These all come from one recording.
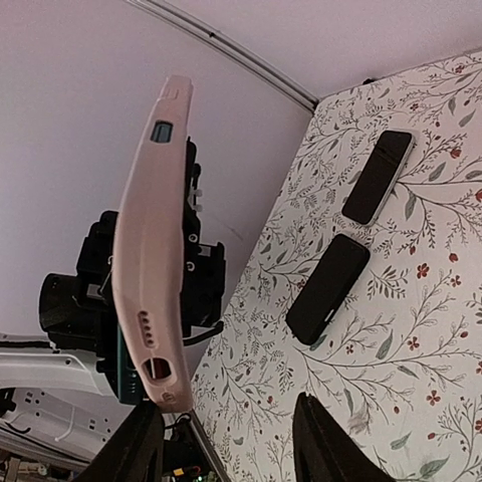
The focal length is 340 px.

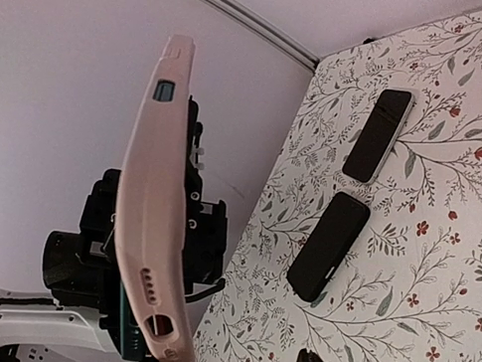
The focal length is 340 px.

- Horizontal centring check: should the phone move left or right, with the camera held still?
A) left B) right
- A
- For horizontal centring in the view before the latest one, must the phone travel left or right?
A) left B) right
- A
